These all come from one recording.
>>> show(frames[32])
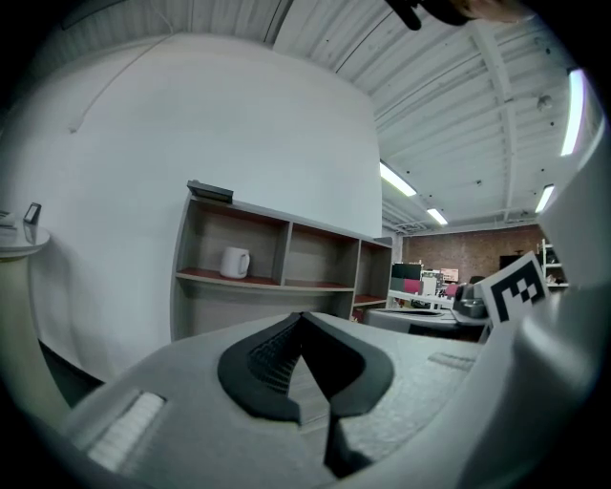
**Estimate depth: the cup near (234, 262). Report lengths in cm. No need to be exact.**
39 cm

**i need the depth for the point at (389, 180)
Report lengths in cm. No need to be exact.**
185 cm

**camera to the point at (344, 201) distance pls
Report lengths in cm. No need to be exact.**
72 cm

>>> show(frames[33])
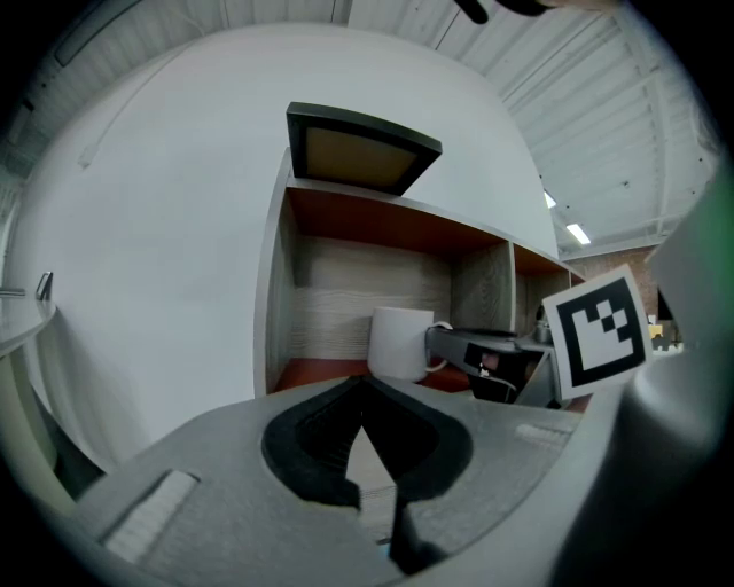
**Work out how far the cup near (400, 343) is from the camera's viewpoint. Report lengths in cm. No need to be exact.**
19 cm

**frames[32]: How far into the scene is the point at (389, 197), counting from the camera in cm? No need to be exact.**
312 cm

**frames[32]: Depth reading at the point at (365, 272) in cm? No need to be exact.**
75 cm

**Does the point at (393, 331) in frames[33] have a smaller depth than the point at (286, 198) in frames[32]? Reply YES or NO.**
YES

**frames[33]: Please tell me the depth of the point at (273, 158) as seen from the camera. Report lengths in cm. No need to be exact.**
26 cm

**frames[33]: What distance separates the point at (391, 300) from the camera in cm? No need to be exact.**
30 cm

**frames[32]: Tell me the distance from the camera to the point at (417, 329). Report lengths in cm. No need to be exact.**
10 cm

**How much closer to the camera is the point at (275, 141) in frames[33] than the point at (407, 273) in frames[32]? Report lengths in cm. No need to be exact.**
201 cm

